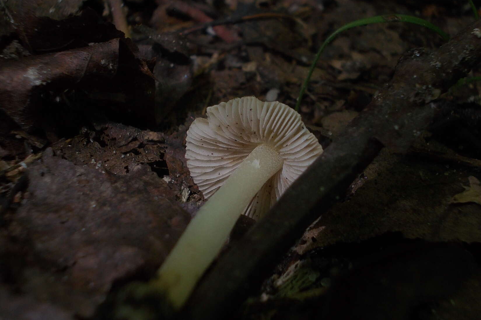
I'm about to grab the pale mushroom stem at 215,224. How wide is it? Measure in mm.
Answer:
roughly 11 millimetres
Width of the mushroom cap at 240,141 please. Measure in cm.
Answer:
Around 4.7 centimetres, I'd say.
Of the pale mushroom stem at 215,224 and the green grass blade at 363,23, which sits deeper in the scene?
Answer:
My answer is the green grass blade.
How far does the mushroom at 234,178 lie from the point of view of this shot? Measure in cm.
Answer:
Maybe 13.2 centimetres.
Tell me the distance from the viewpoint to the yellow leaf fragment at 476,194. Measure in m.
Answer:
That's 0.128 metres.
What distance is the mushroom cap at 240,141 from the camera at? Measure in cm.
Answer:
Depth: 14.2 centimetres.
